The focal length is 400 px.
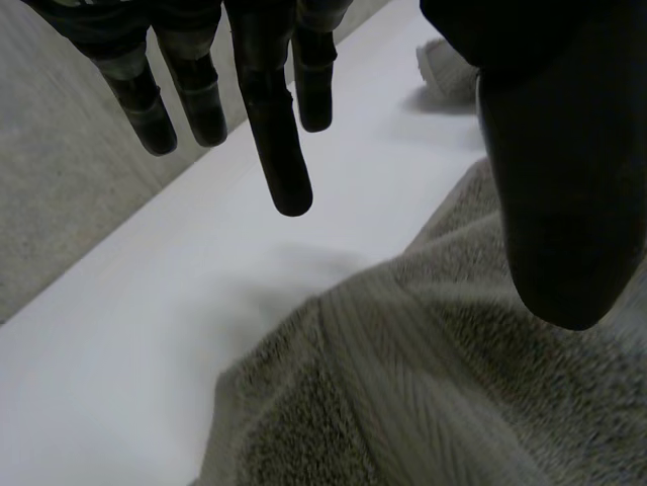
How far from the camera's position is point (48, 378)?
0.30 m

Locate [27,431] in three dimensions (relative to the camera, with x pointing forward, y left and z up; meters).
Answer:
(0.261, 0.197, -0.123)

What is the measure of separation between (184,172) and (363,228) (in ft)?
1.22

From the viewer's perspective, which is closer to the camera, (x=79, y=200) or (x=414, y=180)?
(x=414, y=180)

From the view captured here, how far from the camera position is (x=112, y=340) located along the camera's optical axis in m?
0.30

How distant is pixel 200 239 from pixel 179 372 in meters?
0.15

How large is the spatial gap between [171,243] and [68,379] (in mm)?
145

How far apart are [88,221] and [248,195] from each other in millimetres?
227

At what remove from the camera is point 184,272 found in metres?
0.33

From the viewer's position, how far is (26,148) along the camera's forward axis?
0.42m

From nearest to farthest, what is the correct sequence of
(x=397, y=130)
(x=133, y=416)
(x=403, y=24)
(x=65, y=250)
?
(x=133, y=416)
(x=397, y=130)
(x=65, y=250)
(x=403, y=24)

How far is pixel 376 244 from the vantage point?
0.24 m

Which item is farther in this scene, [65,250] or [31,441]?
[65,250]

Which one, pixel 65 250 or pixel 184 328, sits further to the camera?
pixel 65 250

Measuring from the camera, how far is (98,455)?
0.710 feet

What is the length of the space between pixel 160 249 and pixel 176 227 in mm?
34

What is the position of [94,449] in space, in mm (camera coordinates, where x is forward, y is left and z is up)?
(221, 129, -114)

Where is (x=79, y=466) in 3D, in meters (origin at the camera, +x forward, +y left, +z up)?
(0.217, 0.135, -0.121)

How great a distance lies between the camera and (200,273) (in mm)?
314

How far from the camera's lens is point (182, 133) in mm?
541

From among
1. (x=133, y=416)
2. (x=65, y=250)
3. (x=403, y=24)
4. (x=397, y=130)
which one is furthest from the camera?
(x=403, y=24)

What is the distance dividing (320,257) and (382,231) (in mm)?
43

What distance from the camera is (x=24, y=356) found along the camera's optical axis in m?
0.35
